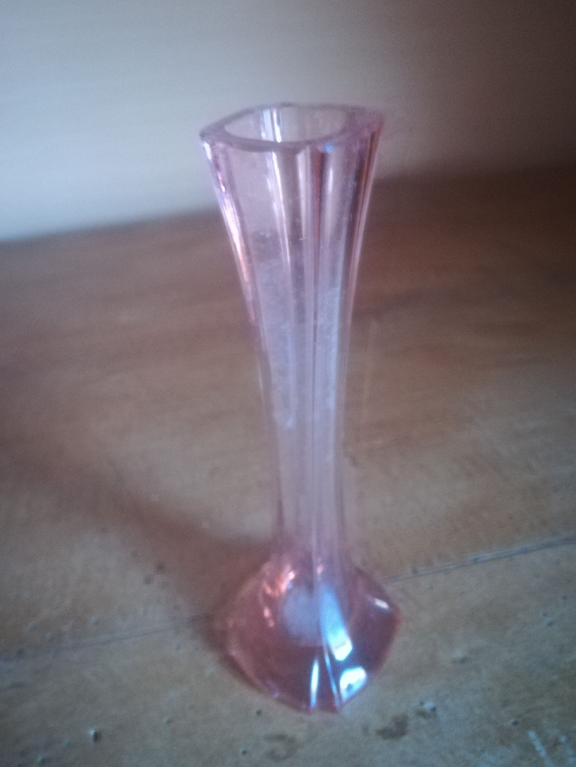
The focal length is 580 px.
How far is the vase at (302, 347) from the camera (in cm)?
18.5
